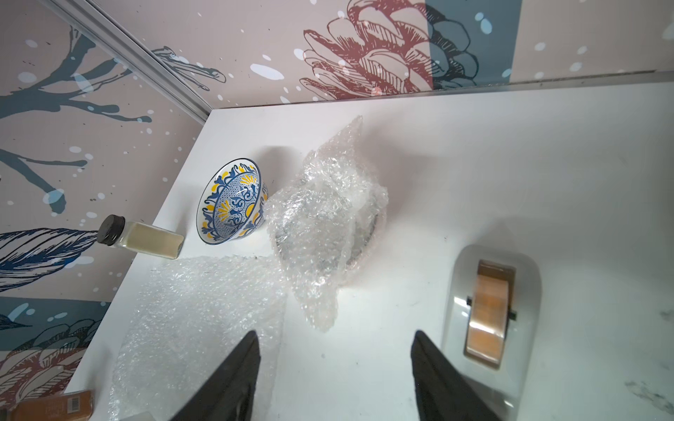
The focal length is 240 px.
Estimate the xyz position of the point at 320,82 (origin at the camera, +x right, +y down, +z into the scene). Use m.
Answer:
(-0.024, -0.198, 0.398)

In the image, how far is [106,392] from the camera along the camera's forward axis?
37.8 centimetres

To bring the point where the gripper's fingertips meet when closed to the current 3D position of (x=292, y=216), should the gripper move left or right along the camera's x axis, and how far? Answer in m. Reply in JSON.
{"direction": "left", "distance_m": 0.043}

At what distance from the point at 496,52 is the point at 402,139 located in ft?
0.427

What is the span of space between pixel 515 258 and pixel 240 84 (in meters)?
0.519

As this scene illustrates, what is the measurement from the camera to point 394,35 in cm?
29.1

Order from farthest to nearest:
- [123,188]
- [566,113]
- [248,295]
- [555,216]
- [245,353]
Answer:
[123,188], [248,295], [566,113], [555,216], [245,353]

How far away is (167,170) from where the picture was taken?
56.8 cm

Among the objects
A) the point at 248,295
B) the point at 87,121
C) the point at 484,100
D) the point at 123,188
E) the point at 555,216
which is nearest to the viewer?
the point at 555,216

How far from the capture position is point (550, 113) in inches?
9.23

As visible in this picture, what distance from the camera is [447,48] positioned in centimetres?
28.1

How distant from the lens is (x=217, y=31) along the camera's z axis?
384 mm

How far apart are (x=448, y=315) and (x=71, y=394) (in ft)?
1.879

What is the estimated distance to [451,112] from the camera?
0.283 meters

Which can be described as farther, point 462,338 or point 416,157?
point 416,157

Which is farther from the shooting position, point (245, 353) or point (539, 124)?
point (539, 124)

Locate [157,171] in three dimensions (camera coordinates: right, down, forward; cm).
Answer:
(-41.3, -8.1, 55.1)

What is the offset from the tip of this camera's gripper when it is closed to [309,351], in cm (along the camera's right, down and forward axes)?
(-2.8, 9.3, 15.9)

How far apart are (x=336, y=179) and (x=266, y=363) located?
214 millimetres

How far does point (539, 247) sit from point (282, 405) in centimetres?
28.3

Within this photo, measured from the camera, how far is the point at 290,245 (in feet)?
0.749

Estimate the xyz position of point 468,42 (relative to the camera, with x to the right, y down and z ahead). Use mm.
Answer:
(152, -175, 268)

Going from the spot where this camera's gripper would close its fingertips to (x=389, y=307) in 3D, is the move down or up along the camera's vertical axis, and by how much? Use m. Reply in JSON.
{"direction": "down", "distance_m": 0.041}

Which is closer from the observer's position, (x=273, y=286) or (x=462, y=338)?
(x=462, y=338)

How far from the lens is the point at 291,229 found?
0.777 feet

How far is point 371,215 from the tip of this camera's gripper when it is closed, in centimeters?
12.4

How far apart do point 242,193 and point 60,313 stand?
17.41 inches
